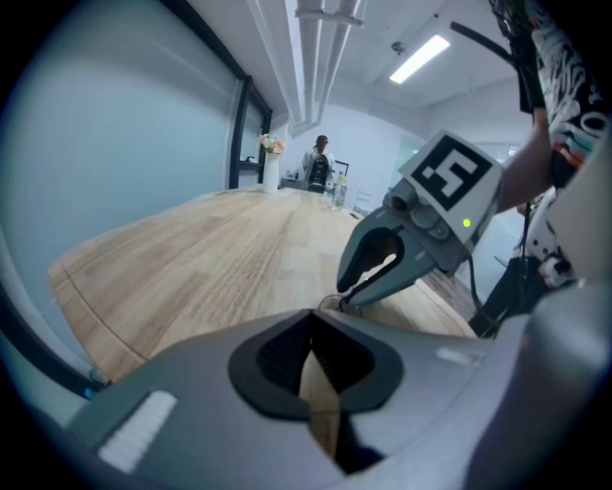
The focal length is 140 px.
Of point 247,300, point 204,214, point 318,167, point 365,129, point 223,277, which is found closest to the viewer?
point 247,300

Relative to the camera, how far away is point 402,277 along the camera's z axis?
0.124 m

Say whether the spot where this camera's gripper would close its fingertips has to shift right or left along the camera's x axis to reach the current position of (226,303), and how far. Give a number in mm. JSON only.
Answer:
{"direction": "left", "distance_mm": 103}

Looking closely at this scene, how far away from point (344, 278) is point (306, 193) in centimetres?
104.5

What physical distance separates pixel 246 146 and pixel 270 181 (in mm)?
1156

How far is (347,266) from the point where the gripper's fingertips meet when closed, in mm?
79

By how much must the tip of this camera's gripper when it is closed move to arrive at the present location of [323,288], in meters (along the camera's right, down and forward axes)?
(0.016, 0.019, 0.095)

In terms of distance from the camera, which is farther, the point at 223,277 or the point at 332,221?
the point at 332,221

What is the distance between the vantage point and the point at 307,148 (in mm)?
2764

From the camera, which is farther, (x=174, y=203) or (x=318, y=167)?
(x=318, y=167)

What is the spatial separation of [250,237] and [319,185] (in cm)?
209.0

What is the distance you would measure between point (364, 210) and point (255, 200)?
2.882 meters

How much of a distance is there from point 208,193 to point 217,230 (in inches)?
18.55

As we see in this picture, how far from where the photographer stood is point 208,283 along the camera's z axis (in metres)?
0.166

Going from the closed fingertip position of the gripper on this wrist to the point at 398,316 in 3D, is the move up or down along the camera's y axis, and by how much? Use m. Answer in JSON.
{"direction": "down", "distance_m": 0.056}

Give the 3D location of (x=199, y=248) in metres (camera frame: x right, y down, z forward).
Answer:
(-0.197, 0.017, 0.228)

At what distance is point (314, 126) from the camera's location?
8.470 feet

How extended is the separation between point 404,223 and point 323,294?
0.137m

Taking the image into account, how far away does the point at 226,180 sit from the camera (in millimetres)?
1259

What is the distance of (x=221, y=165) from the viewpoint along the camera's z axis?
1.128 metres

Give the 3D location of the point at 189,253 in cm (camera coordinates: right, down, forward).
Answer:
(-20.3, 2.4, 20.9)

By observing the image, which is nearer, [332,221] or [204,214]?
[204,214]

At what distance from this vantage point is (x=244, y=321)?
13.4 centimetres

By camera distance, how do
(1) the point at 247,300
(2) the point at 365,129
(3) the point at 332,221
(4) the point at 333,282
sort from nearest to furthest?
(1) the point at 247,300 < (4) the point at 333,282 < (3) the point at 332,221 < (2) the point at 365,129

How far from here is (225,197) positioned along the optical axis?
1.956 ft

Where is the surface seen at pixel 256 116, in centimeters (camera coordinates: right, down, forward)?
(-65.8, -160.3, 148.6)

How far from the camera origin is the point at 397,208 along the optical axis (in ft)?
0.442
